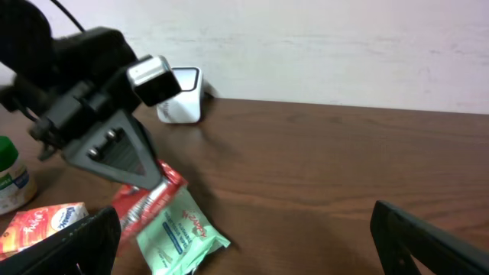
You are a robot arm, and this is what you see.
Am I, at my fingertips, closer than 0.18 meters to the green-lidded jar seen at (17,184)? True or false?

false

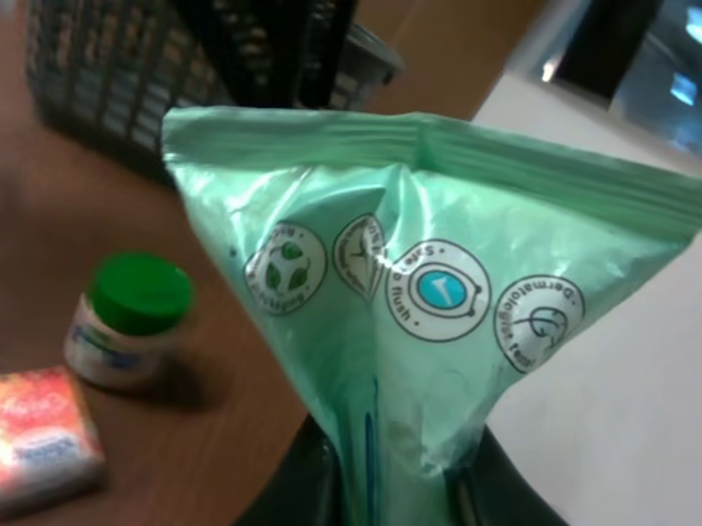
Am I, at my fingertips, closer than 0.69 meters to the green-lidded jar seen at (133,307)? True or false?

true

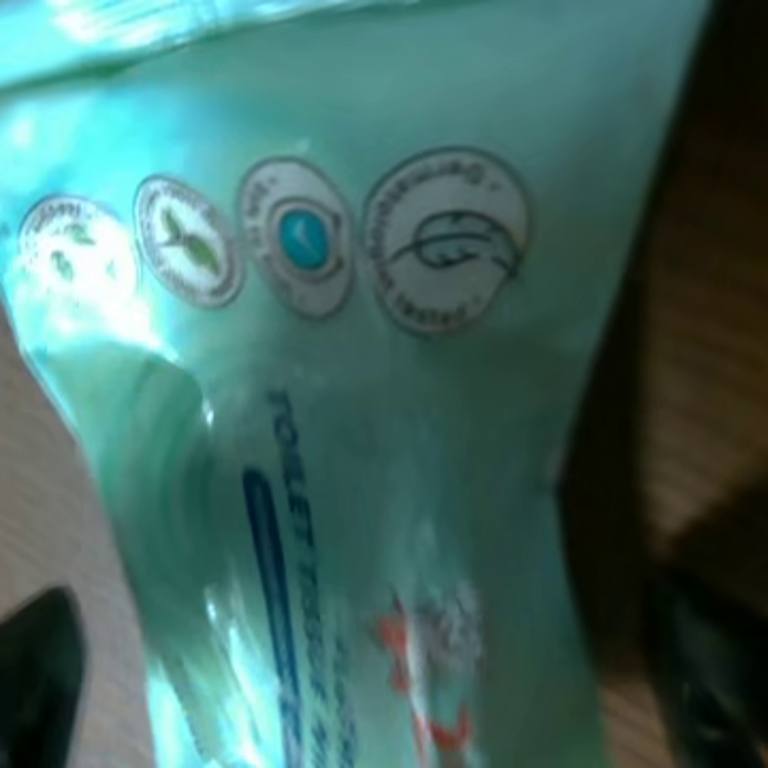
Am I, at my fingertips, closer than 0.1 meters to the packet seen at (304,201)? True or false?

true

